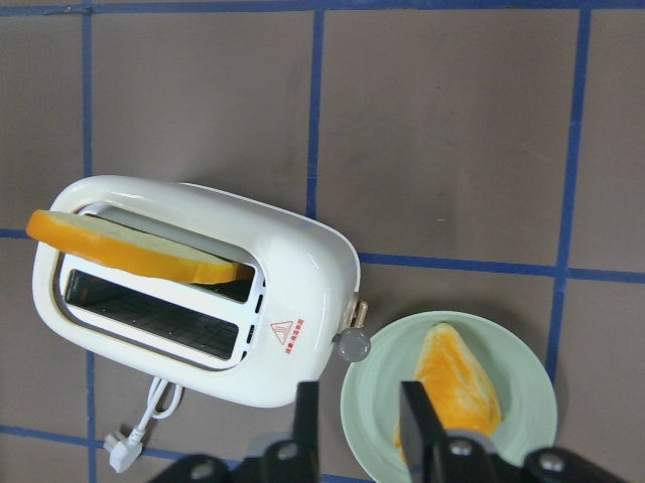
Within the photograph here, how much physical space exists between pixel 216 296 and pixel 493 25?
0.338 metres

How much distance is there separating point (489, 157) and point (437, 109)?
0.214 ft

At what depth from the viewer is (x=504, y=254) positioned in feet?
1.444

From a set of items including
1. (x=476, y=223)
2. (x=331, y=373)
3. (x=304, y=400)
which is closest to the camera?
(x=304, y=400)

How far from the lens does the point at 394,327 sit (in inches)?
17.57

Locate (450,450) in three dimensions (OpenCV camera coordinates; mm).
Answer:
(30, 50, 112)

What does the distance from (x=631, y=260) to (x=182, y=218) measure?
389 millimetres

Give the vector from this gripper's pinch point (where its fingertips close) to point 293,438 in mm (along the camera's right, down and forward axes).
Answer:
(-20, -7, -40)

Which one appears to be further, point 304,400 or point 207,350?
point 207,350

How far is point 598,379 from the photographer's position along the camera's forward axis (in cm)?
43.9

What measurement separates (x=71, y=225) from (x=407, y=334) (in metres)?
0.314

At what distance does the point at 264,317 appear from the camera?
12.28 inches

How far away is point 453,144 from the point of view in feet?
1.433

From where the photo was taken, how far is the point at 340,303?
321mm

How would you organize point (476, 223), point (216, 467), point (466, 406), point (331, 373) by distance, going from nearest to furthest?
point (216, 467), point (466, 406), point (476, 223), point (331, 373)

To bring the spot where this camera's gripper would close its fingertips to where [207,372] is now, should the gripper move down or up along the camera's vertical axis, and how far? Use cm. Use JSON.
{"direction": "down", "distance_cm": 3.2}

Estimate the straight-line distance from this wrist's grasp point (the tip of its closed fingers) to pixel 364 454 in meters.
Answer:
0.343

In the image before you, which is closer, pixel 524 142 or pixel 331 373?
pixel 524 142

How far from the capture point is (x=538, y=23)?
41.3 centimetres

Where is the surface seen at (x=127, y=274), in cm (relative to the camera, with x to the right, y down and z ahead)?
(-13.8, 2.3, 32.8)

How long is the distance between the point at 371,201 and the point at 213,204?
17.9 centimetres

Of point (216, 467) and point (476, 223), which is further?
point (476, 223)

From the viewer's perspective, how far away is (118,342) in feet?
1.078

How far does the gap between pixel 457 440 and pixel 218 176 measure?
40.6 cm

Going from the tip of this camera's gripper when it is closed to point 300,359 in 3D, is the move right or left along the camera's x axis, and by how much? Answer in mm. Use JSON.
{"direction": "left", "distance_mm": 27}

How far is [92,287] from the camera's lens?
363 mm

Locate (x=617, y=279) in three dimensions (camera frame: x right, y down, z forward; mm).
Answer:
(267, 34, 426)
